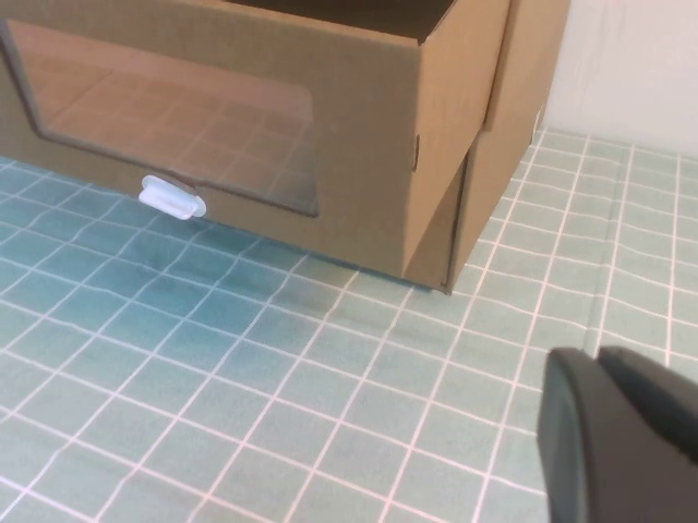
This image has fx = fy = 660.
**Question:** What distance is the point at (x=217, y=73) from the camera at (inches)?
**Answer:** 11.7 inches

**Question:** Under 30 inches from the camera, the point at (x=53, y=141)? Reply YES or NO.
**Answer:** YES

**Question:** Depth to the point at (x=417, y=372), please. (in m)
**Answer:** 0.460 meters

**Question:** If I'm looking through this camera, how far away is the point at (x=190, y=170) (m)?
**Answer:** 0.355 meters

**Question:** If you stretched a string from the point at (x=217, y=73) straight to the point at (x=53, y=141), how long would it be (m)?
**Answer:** 0.149 meters

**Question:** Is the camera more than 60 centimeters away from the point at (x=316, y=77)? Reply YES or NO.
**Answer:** NO

